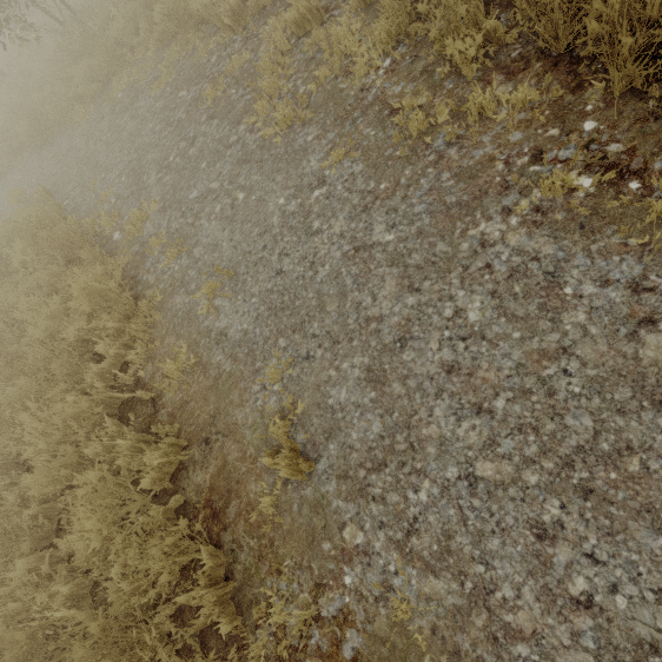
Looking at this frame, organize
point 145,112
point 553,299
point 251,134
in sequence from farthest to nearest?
point 145,112 → point 251,134 → point 553,299

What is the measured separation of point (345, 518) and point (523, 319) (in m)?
1.71

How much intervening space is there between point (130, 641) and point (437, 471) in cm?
248

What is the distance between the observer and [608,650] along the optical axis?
5.35ft

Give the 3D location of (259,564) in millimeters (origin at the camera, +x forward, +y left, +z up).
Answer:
(2694, 502, -1659)

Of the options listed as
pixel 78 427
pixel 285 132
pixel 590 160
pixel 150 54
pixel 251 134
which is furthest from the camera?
pixel 150 54

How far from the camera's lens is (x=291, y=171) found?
4.17 meters

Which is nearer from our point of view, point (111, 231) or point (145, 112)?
point (111, 231)

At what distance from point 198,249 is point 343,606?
12.9 ft

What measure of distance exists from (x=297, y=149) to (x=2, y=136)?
1383 centimetres

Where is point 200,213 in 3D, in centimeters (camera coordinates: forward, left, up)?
(490, 167, 151)

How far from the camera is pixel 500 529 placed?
2.00 m

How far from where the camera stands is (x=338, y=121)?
4024mm

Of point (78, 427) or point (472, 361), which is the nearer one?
point (472, 361)

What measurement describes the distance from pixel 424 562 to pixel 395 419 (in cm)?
83

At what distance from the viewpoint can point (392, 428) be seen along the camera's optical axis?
252cm

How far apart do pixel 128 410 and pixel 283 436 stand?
2271 mm

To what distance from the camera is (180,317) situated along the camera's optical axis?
4.31m

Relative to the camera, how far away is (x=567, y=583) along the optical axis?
1.78 meters

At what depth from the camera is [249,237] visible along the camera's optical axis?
13.6ft

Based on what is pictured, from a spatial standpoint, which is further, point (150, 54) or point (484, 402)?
point (150, 54)

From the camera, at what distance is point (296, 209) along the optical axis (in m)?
3.89

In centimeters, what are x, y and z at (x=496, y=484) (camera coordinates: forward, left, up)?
(208, -92, -86)
